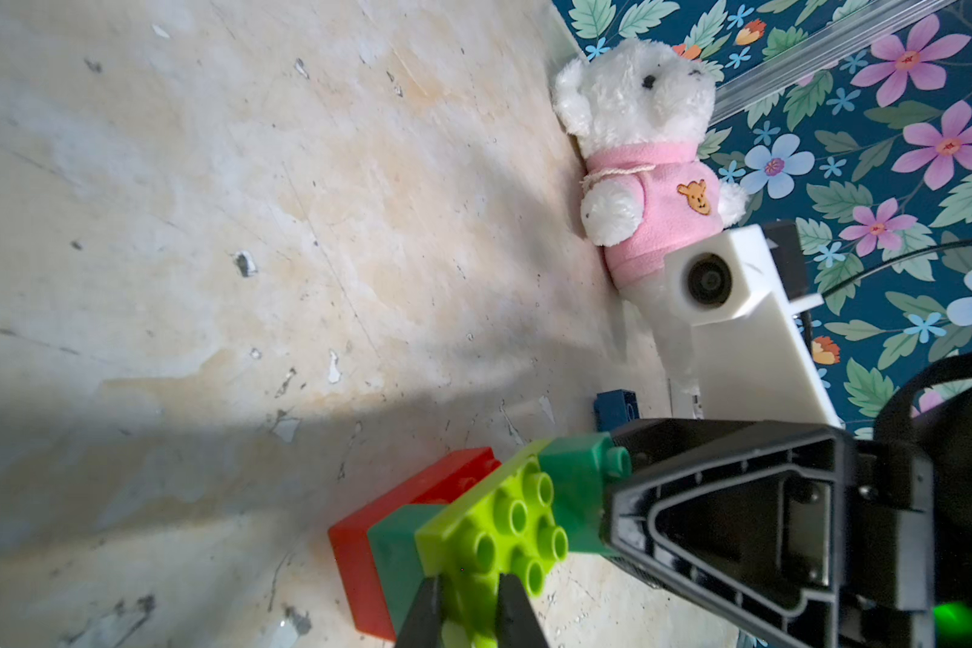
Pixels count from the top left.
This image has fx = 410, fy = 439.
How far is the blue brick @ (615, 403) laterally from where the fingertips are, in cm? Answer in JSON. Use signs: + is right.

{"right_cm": 9.5}

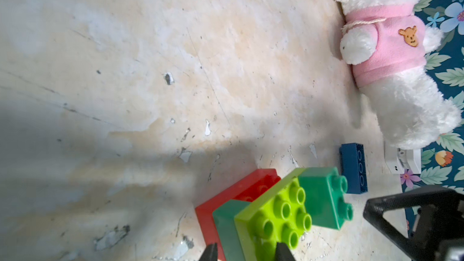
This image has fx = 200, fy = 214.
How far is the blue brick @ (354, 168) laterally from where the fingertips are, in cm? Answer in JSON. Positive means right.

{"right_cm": 14.3}

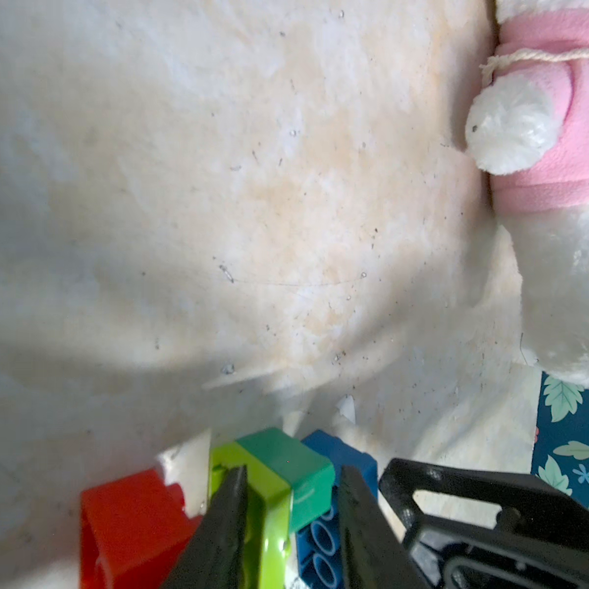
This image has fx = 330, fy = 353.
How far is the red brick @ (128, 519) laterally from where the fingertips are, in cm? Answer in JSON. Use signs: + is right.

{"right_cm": -4.2}

